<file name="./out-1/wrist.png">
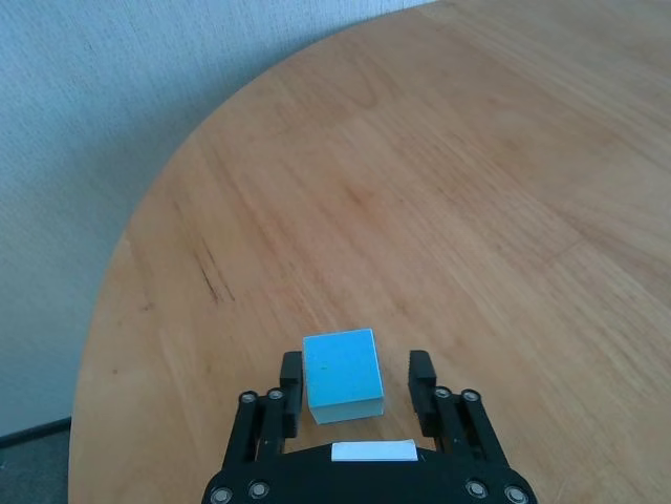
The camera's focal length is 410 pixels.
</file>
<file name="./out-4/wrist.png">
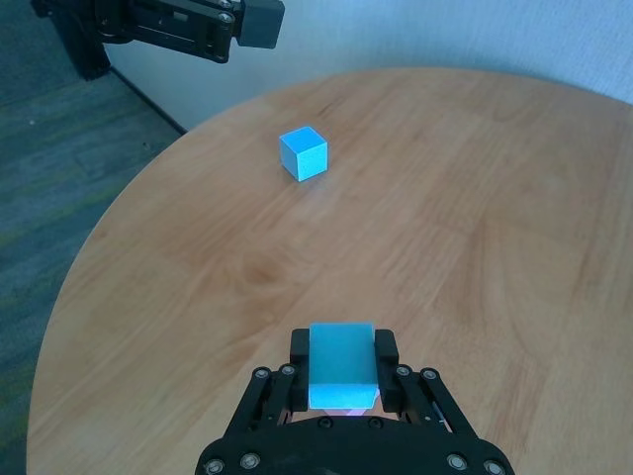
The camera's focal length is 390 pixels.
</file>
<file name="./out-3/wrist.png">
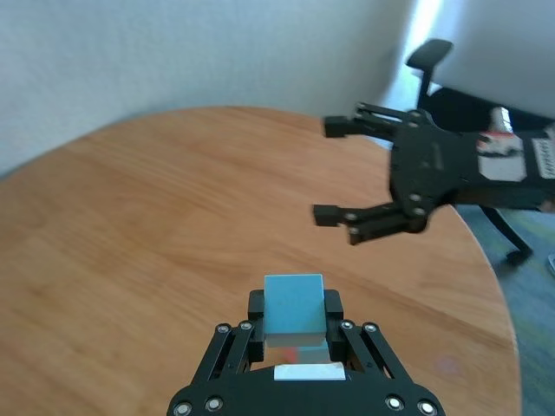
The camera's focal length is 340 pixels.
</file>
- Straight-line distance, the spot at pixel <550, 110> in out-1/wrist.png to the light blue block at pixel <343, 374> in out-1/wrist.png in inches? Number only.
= 9.6
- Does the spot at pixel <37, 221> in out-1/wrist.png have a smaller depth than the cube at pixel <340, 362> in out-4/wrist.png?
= no
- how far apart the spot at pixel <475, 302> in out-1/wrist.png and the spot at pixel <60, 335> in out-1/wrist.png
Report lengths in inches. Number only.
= 27.7
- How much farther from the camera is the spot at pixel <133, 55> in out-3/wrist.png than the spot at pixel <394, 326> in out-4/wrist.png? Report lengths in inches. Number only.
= 9.4
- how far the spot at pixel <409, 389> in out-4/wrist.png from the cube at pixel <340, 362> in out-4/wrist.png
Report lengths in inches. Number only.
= 1.4
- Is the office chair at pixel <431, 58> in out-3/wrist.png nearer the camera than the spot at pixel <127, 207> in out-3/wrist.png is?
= no
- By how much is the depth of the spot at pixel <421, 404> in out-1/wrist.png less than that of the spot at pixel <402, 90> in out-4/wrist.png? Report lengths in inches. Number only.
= 11.6
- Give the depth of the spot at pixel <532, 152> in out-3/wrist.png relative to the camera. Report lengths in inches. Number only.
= 8.3
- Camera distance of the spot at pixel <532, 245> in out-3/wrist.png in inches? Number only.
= 50.1
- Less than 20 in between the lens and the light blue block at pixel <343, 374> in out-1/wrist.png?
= yes
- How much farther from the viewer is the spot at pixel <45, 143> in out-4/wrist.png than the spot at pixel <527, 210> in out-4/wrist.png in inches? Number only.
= 57.2
